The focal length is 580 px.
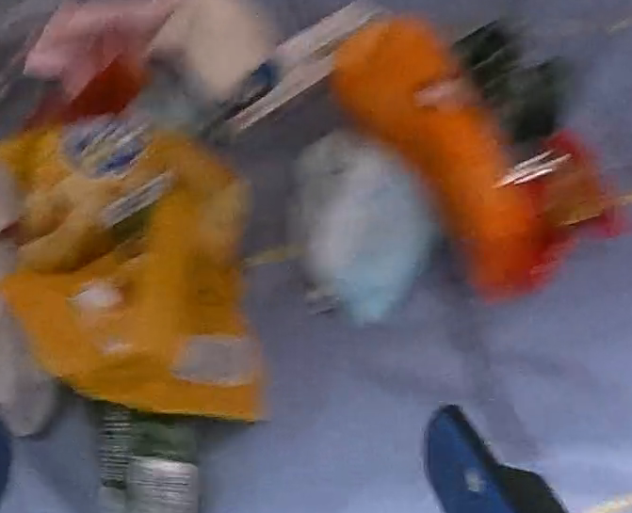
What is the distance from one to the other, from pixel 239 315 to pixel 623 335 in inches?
7.34

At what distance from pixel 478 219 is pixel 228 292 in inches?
4.23

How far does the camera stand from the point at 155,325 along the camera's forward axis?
7.38 inches

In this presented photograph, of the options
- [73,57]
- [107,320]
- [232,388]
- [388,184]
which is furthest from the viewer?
[73,57]

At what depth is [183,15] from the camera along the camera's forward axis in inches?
11.13

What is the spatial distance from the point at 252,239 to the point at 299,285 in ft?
0.114

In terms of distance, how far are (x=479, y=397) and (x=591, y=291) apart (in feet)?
0.284

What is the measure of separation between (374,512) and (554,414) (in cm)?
9.0

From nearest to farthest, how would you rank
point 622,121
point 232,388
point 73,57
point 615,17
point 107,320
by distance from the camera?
point 107,320 < point 232,388 < point 73,57 < point 622,121 < point 615,17

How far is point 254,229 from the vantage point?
285 millimetres

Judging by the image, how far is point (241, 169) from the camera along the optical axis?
0.306m

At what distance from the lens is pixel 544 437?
0.227m

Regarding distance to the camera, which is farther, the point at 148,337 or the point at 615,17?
the point at 615,17

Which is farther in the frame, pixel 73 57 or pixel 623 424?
pixel 73 57

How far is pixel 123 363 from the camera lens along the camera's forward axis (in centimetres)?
17.8

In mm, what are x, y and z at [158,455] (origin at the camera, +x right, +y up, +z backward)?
(-54, -70, -190)

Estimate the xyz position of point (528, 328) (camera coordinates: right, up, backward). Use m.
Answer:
(0.100, -0.033, -0.257)

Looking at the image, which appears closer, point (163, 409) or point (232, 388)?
point (163, 409)

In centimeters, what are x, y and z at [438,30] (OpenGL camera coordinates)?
(9.1, 15.8, -38.3)

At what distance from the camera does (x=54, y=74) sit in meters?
0.299

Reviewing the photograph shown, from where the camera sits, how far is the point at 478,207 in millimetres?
220

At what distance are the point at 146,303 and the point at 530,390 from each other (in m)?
0.167

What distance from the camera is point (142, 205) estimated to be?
20.4cm
